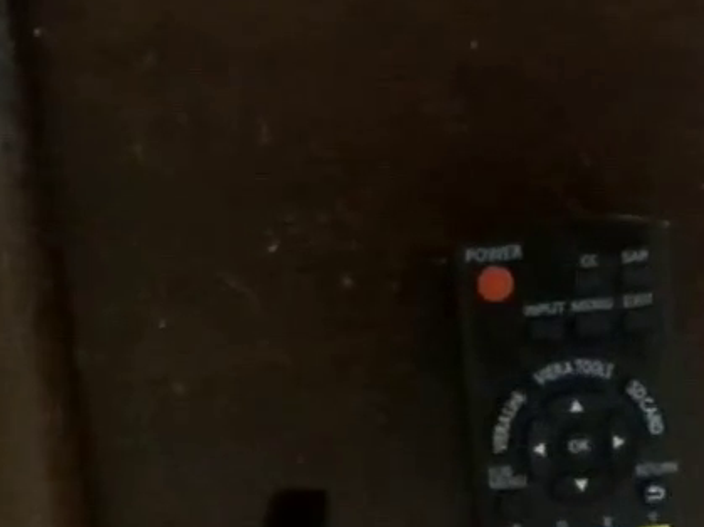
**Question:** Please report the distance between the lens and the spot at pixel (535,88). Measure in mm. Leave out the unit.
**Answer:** 300

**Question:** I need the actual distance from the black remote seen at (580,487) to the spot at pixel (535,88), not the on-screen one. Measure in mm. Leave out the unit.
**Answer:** 97

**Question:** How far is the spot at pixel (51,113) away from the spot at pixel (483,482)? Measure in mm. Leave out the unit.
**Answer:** 136

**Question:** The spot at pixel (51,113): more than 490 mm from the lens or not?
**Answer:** no

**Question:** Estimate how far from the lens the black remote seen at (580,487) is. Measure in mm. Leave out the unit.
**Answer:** 279

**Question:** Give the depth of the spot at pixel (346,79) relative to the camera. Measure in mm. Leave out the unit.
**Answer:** 303

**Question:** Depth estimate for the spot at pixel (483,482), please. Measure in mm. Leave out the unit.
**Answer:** 282

